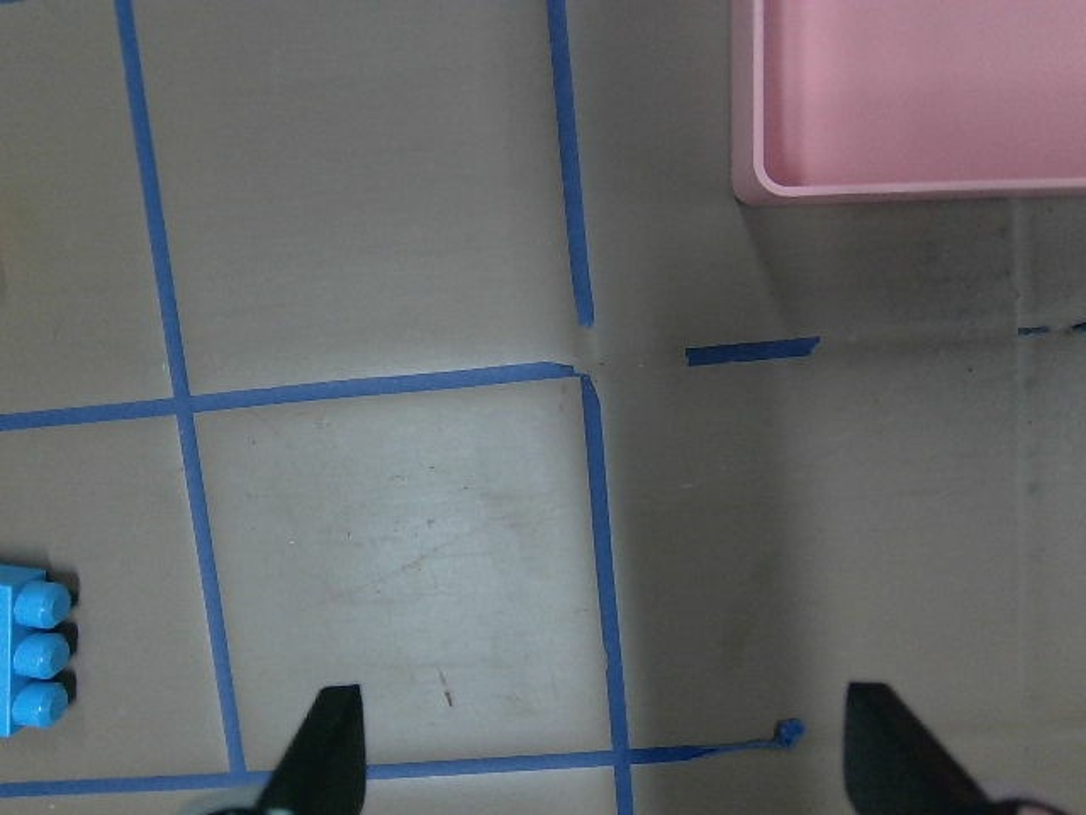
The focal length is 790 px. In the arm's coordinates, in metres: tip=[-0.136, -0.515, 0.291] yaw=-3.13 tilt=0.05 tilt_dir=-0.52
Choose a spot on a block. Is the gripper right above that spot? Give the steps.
Block: at (36, 603)
Going straight down, the gripper lands at: (597, 464)
Error right in the picture ~ -0.329 m
Error up in the picture ~ -0.074 m
Picture right, in the arm's axes = (cos(yaw), sin(yaw)) = (cos(-3.13), sin(-3.13)) = (-1.000, -0.012)
Picture up, in the arm's axes = (-sin(yaw), cos(yaw)) = (0.012, -1.000)
Move = error right * picture right + error up * picture up = -0.329 * (-1.000, -0.012) + (-0.074) * (0.012, -1.000) = (0.328, 0.078) m
Target = tip + move = (-0.136, -0.515) + (0.328, 0.078) = (0.192, -0.437) m
Length of the move = sqrt(0.328**2 + 0.078**2) = 0.337 m
Lined up (within 0.02 m)? 0.337 >= 0.02, so no
